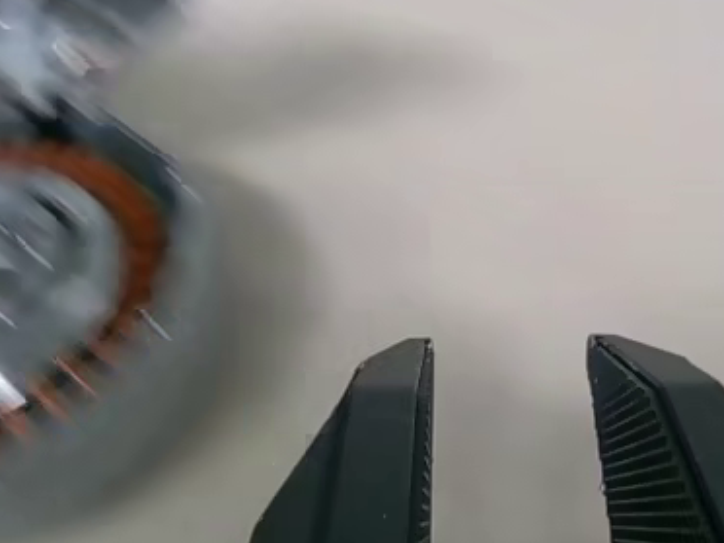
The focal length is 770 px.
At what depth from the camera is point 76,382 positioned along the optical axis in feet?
0.44

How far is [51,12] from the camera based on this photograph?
0.16 m

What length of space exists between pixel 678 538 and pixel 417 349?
0.04m

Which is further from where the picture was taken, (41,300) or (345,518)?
(41,300)

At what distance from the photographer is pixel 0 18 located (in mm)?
158

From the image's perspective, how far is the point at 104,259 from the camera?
0.494 feet

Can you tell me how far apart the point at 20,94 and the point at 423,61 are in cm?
10.1

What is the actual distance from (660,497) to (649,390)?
11mm

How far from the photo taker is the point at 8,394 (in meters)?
0.13

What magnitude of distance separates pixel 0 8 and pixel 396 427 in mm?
130

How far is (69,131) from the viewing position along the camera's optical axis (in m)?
0.17

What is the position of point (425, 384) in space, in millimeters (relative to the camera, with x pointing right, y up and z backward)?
(7, -12, -83)

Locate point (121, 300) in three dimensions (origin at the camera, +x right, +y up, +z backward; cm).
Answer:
(-4.3, -0.5, -14.3)

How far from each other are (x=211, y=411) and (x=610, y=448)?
8.5cm

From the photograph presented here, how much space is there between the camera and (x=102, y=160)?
0.17 m

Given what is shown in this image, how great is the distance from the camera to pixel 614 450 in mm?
84

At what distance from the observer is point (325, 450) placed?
0.07 meters

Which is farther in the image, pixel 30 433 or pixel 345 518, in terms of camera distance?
pixel 30 433

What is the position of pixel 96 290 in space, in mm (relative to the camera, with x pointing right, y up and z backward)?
(-49, -4, -146)
